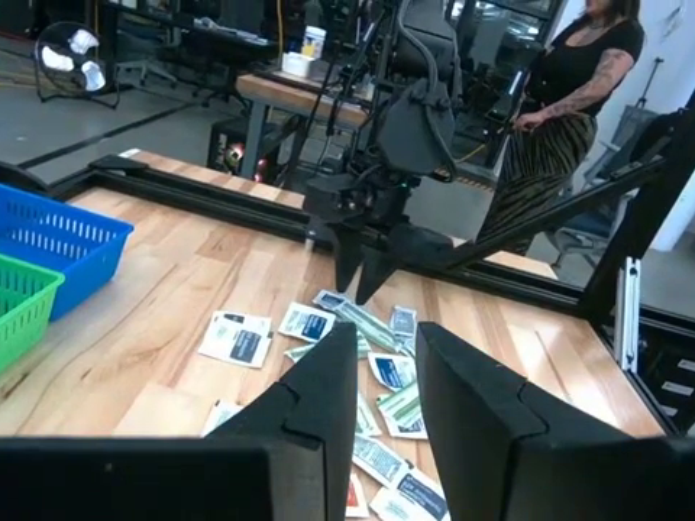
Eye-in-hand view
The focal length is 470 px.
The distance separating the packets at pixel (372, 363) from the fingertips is 35.4 cm.
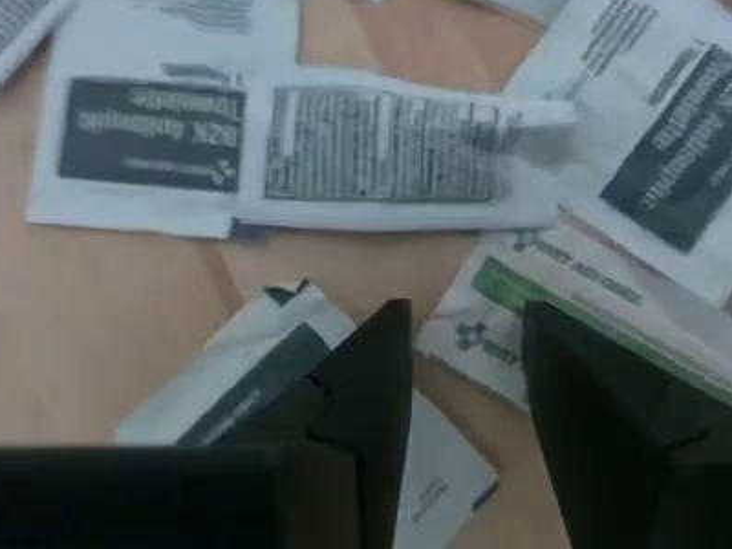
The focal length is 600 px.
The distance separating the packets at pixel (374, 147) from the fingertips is 3.8 cm.
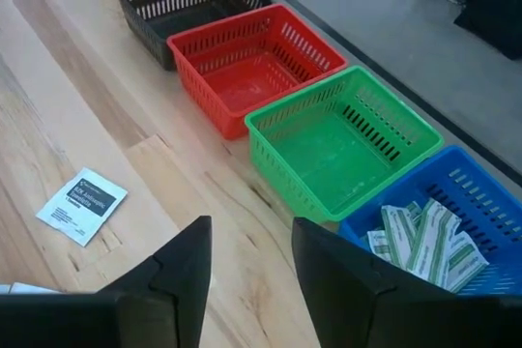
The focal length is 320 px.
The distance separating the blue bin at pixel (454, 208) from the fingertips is 28.3 cm.
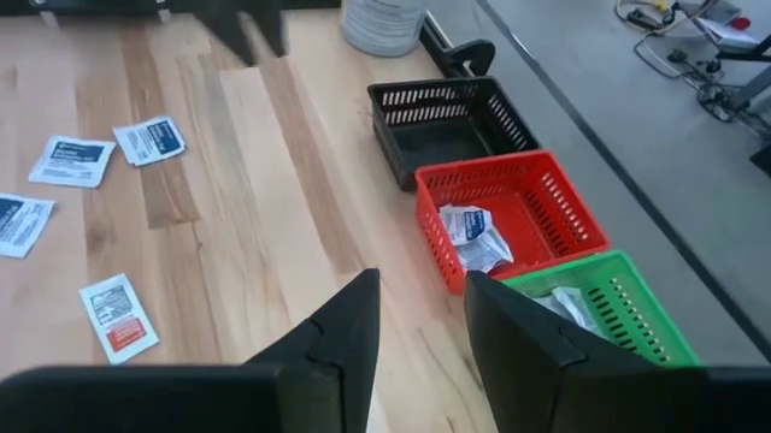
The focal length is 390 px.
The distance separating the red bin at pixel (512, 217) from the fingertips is 32.0 cm.
